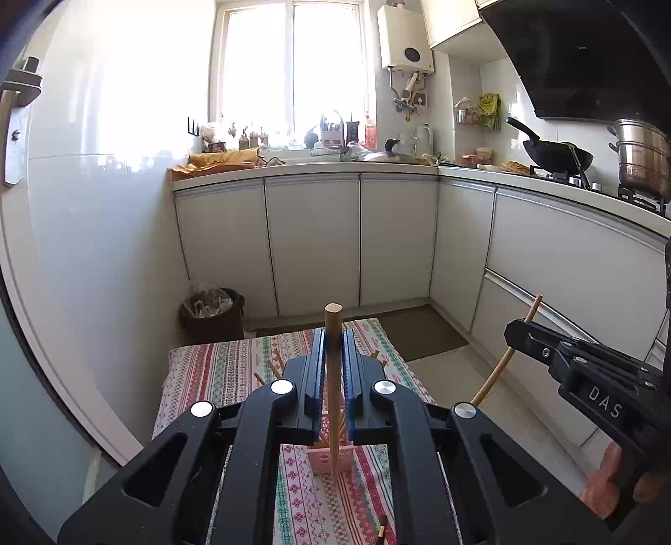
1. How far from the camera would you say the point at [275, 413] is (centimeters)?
Estimated at 6.5 cm.
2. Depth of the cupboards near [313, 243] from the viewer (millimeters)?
It's about 1125 mm away.
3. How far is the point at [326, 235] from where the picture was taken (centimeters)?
Close to 112.3 cm.
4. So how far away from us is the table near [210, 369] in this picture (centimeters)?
I'd say 57.1 cm.
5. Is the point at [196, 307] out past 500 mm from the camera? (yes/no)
yes
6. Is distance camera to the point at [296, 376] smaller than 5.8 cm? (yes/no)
no
